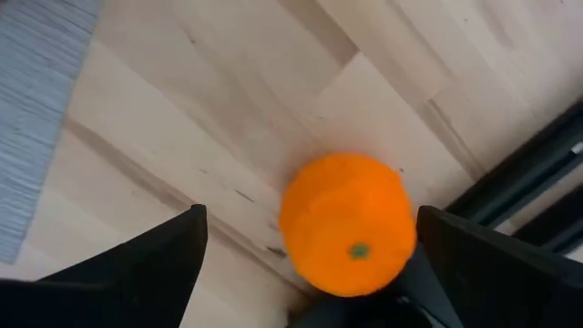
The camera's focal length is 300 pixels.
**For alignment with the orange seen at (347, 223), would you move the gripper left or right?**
Right.

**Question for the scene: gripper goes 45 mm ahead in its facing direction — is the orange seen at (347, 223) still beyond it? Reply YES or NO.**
NO.

